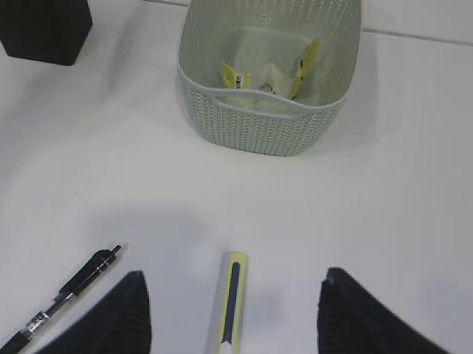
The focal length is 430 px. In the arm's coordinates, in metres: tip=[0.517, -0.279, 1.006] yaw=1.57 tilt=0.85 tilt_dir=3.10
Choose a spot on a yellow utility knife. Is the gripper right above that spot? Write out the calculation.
Yellow utility knife: at (227, 351)
Spot straight below the gripper: (211, 346)
Gap right in the picture ≈ 0.012 m
Gap up in the picture ≈ -0.005 m
Picture right, in the arm's axes = (cos(yaw), sin(yaw)) = (cos(1.57), sin(1.57)) = (0.001, 1.000)
Picture up, in the arm's axes = (-sin(yaw), cos(yaw)) = (-1.000, 0.001)
Move = gap right * picture right + gap up * picture up = 0.012 * (0.001, 1.000) + (-0.005) * (-1.000, 0.001) = (0.005, 0.012) m
Target = tip + move = (0.517, -0.279) + (0.005, 0.012) = (0.522, -0.267) m
Length of the move = sqrt(0.005^2 + 0.012^2) = 0.013 m
Lined up (within 0.02 m)? 0.013 < 0.02, so yes
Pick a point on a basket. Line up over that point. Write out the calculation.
Basket: at (253, 121)
Spot straight below the gripper: (211, 346)
Gap right in the picture ≈ 0.032 m
Gap up in the picture ≈ 0.177 m
Picture right, in the arm's axes = (cos(yaw), sin(yaw)) = (cos(1.57), sin(1.57)) = (0.001, 1.000)
Picture up, in the arm's axes = (-sin(yaw), cos(yaw)) = (-1.000, 0.001)
Move = gap right * picture right + gap up * picture up = 0.032 * (0.001, 1.000) + 0.177 * (-1.000, 0.001) = (-0.177, 0.032) m
Target = tip + move = (0.517, -0.279) + (-0.177, 0.032) = (0.340, -0.247) m
Length of the move = sqrt((-0.177)^2 + 0.032^2) = 0.180 m
Lined up already (within 0.02 m)? 0.180 >= 0.02, so no
